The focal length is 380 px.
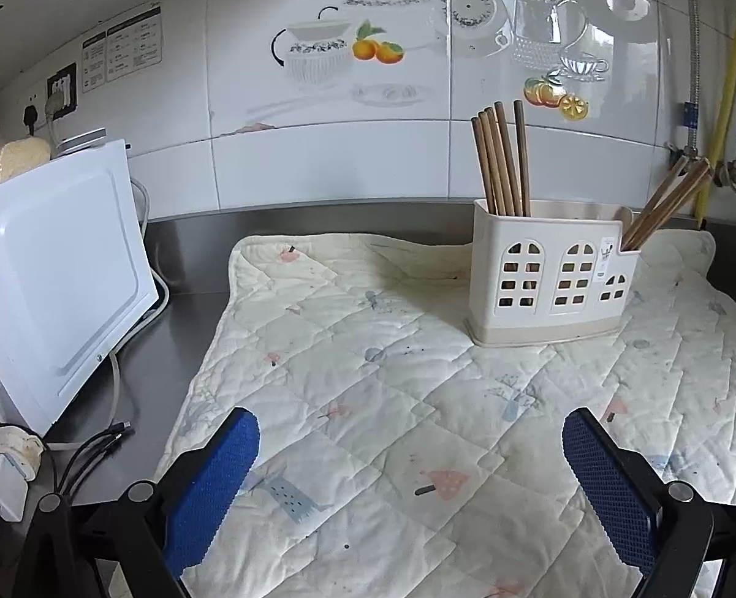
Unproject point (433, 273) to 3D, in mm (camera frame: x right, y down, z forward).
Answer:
(88, -35, 503)

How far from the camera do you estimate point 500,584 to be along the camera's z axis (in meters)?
0.167

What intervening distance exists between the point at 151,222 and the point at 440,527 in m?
0.561

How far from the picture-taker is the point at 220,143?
0.473 metres

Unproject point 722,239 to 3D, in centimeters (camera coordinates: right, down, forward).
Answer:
(63.3, -11.3, 44.9)

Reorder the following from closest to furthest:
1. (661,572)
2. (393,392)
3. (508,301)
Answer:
(661,572) → (393,392) → (508,301)

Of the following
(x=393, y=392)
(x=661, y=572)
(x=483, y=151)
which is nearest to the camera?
(x=661, y=572)

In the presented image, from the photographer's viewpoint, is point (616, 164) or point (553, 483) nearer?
point (553, 483)

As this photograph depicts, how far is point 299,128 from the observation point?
0.462 meters

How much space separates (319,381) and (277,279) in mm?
208

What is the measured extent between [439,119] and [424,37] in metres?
0.116

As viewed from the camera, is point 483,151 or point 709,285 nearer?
point 483,151

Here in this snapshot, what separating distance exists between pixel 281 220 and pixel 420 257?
0.196 m

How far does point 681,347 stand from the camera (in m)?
0.336

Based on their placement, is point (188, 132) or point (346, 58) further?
point (188, 132)

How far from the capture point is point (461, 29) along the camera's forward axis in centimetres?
38.5

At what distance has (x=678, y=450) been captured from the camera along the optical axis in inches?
8.62

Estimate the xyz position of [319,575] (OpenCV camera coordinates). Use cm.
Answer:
(-3.5, 16.7, 18.4)

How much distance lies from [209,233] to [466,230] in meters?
0.371

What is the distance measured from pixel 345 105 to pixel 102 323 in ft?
1.346

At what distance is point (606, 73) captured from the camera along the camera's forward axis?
38.5cm

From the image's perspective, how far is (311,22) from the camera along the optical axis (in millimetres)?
390

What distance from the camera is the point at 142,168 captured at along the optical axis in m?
0.490
